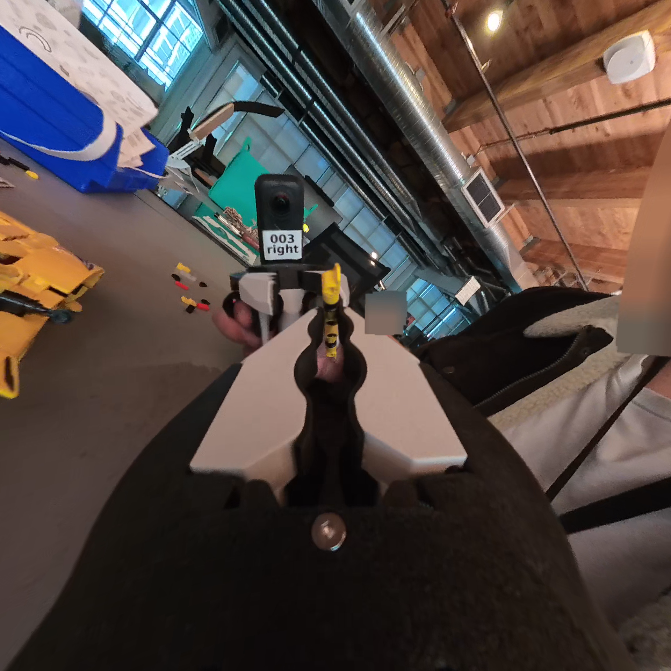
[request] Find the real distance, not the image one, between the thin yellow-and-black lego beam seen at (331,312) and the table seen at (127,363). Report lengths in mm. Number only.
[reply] 170
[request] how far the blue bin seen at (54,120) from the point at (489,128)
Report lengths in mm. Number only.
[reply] 4473
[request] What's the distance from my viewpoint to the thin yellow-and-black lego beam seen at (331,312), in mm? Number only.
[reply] 132
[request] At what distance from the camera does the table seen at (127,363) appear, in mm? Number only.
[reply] 206
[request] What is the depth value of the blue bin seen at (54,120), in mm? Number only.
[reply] 326
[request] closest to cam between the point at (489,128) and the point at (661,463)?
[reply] point at (661,463)
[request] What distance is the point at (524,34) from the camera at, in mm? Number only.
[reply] 2474
